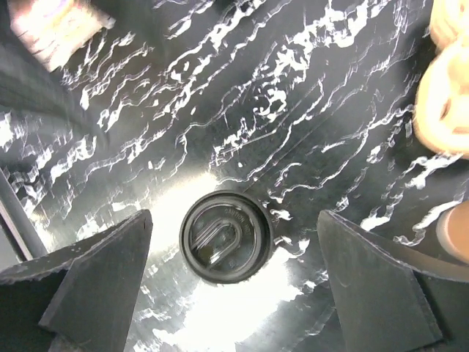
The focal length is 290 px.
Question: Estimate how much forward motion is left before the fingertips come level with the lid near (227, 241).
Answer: 1.6 inches

